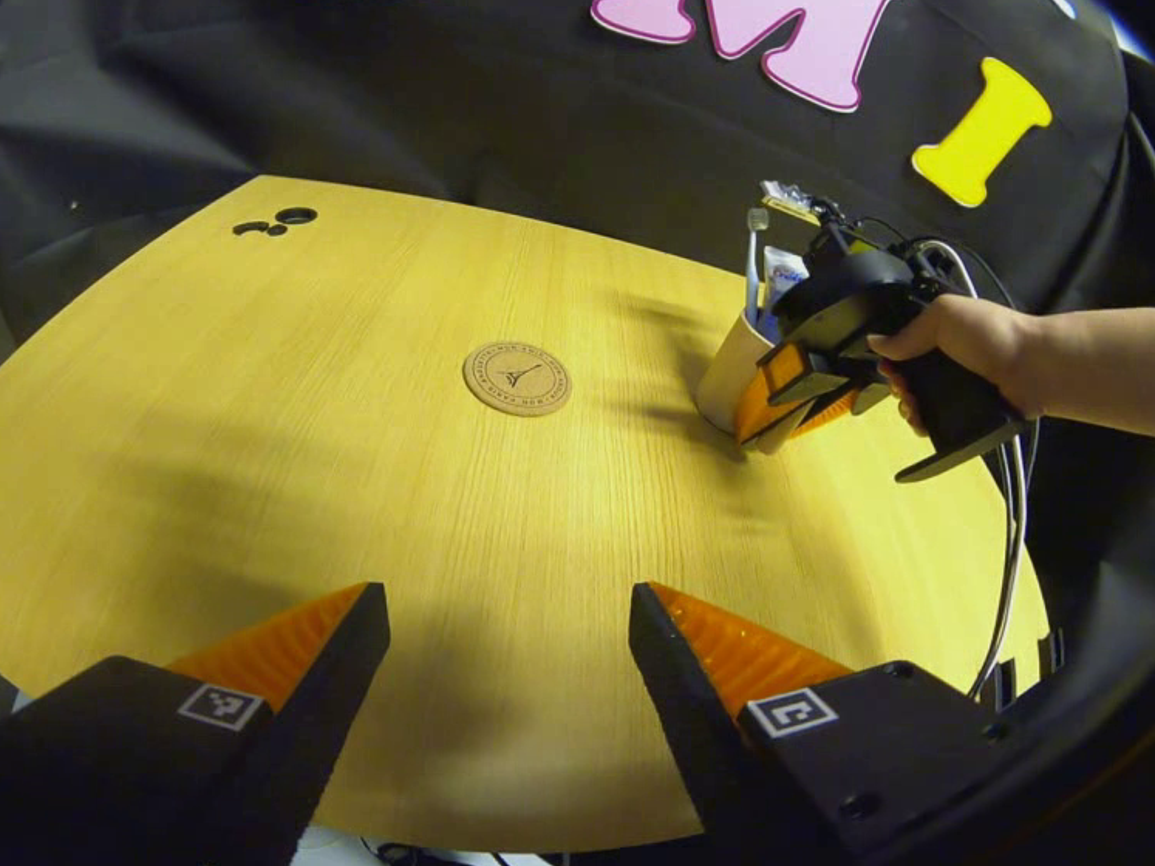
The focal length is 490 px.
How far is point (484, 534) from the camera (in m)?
0.286
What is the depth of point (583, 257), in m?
0.631
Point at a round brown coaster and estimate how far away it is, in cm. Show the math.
Position in the image: (514, 375)
Endpoints: (464, 378), (568, 378)
Size in the image = 568 - 464 = 104 px
Actual size ≈ 8.8 cm
Depth = focal length × actual size / size in the image = 490 × 8.8 / 104 = 41.5 cm
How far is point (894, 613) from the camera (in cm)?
25.3
